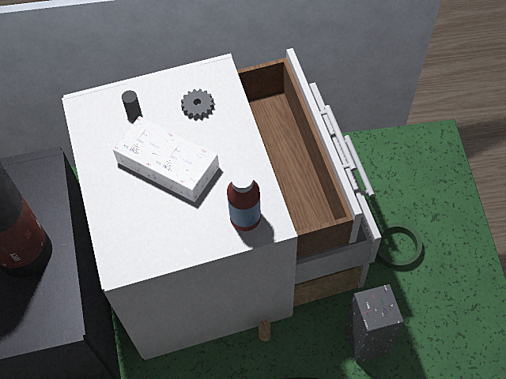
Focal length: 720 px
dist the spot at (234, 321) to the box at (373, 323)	0.3 m
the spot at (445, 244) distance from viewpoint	1.5 m
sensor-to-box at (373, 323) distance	1.2 m
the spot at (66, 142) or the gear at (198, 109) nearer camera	the gear at (198, 109)
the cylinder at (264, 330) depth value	1.3 m
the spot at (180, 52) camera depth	1.7 m
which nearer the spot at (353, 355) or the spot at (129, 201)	the spot at (129, 201)
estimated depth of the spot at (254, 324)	1.4 m
